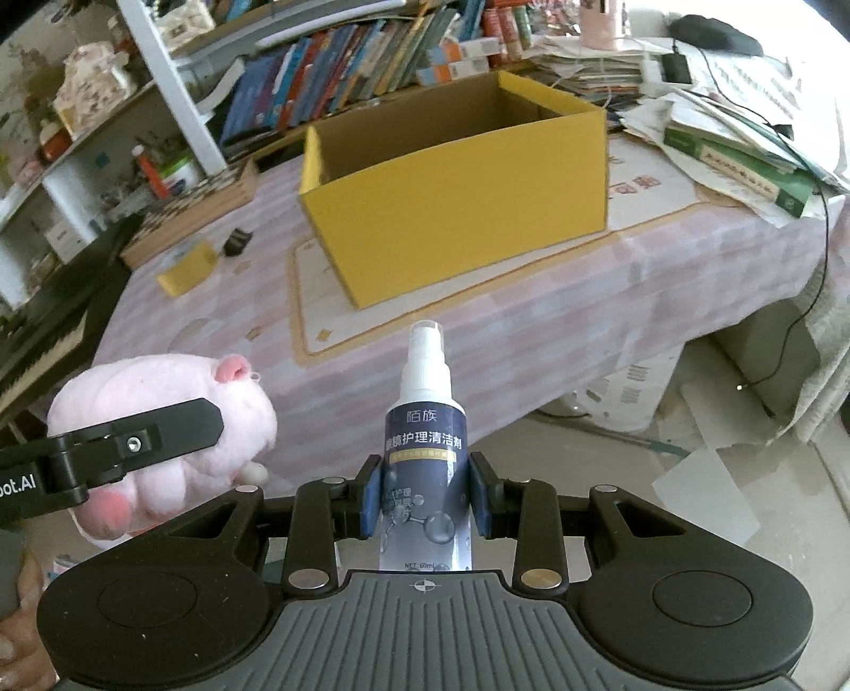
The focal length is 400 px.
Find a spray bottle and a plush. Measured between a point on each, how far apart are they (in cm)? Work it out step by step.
Spray bottle: pixel (426, 426), depth ≈ 13.1 cm
Plush: pixel (152, 386), depth ≈ 12.5 cm
Difference in the image plane ≈ 10.5 cm
Depth difference = 13.1 - 12.5 = 0.6 cm
Straight-line distance = √(difference in the image plane² + depth difference²) = √(10.5² + 0.6²) = 10.5 cm
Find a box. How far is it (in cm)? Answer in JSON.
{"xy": [457, 213], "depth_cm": 28.5}
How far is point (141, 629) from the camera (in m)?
0.036
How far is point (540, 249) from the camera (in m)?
0.329
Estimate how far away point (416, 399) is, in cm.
14.0
